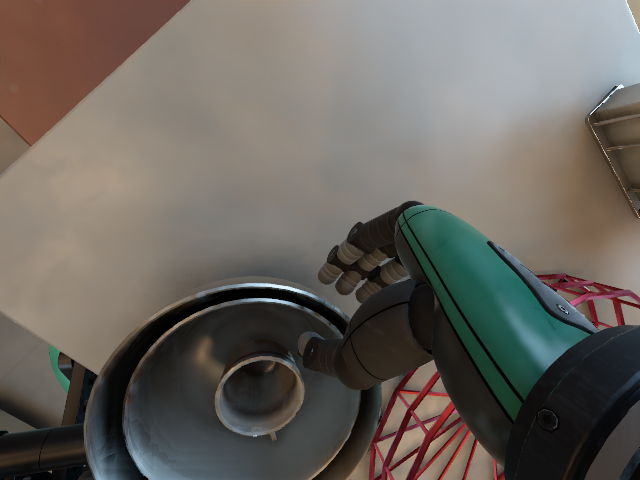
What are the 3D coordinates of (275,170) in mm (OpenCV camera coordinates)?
(-37, -58, 236)

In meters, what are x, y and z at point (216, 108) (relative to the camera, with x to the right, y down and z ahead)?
(-0.080, -0.101, 0.219)

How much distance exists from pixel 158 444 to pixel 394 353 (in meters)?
0.193

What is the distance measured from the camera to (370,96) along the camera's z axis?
24.4 centimetres

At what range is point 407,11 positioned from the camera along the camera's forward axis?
24.0 cm

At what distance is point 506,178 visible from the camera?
11.32 inches

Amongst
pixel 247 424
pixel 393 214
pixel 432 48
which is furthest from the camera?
pixel 432 48

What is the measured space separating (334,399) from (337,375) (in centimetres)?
12.7

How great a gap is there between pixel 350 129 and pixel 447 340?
207mm

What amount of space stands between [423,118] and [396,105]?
2.9 cm

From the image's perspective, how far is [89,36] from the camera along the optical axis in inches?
16.94

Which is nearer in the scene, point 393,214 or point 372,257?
point 393,214

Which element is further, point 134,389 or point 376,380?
point 134,389

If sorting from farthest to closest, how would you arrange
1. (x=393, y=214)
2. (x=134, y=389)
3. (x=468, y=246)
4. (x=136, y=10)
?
(x=136, y=10), (x=134, y=389), (x=393, y=214), (x=468, y=246)

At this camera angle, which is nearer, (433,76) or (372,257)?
(372,257)

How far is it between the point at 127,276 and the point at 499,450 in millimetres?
250

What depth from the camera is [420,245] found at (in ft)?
0.352

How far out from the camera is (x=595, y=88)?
0.967 feet

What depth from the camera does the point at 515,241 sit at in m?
0.302

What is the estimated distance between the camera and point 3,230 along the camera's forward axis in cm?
20.1

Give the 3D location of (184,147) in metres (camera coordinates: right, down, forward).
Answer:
(-0.104, -0.071, 0.219)

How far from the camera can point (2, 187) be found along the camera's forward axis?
0.197m

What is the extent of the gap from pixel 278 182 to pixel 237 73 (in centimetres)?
8.7
